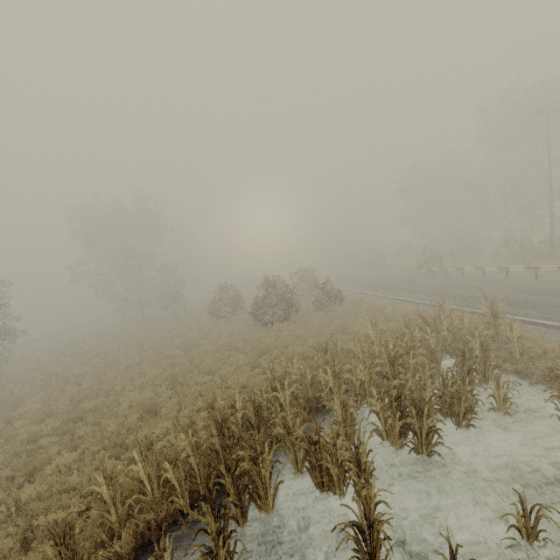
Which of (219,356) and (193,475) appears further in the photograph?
(219,356)

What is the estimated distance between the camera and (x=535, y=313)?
1224 centimetres

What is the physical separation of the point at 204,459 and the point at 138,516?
5.10 feet

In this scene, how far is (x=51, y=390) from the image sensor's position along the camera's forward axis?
16250 millimetres

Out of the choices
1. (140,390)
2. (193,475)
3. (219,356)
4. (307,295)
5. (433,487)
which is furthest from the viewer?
(307,295)

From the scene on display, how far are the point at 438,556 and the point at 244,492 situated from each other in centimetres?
350

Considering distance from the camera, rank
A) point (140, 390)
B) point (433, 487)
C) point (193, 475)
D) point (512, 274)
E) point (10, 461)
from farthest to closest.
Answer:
point (512, 274) > point (140, 390) > point (10, 461) > point (193, 475) > point (433, 487)

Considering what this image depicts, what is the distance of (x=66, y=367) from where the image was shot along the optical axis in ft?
71.3

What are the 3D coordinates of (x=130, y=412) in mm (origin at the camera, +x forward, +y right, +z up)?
(10609, -5653, -5023)

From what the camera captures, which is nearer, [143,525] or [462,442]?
[143,525]

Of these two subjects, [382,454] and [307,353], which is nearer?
[382,454]

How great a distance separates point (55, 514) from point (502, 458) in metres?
10.3

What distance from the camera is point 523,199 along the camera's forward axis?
29.1 metres

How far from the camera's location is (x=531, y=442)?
662 cm

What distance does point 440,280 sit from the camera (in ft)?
79.1

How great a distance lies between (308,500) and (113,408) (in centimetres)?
893

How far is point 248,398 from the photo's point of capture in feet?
26.1

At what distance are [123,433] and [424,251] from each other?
102 feet

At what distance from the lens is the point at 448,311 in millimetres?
12148

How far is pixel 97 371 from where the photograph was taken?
1809 cm

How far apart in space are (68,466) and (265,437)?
19.8ft

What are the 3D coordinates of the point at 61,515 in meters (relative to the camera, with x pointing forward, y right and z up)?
(6.15, -4.80, -5.18)
